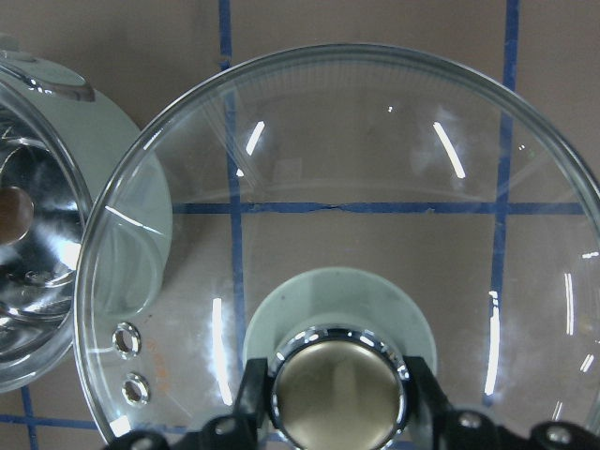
the point at (125, 216) or the point at (384, 371) farther away = the point at (125, 216)
est. distance the point at (524, 91) to the point at (255, 261) = 0.273 metres
more distant: the point at (406, 363) or the point at (258, 241) = the point at (258, 241)
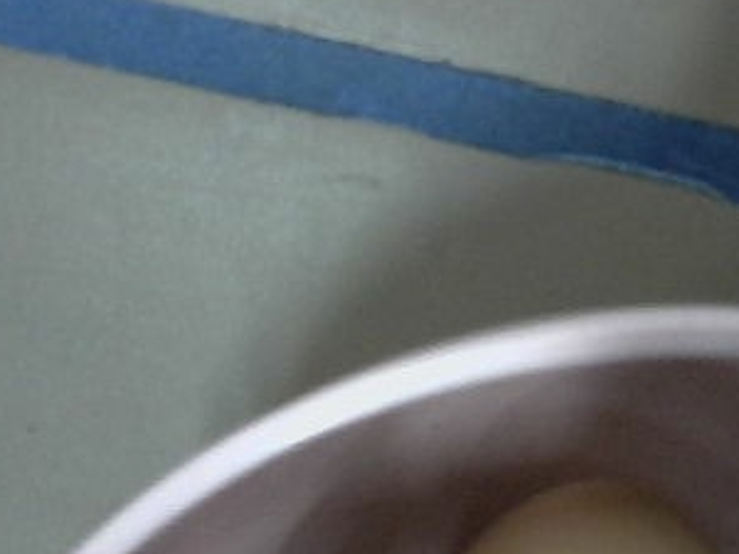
est. distance the point at (109, 454) to the point at (331, 18) = 0.070 metres
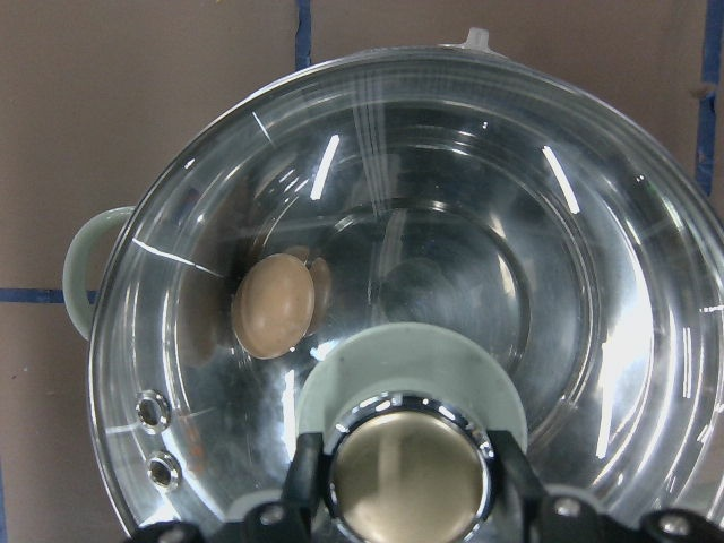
est. distance the point at (140, 216) to the point at (520, 477) = 0.166 metres
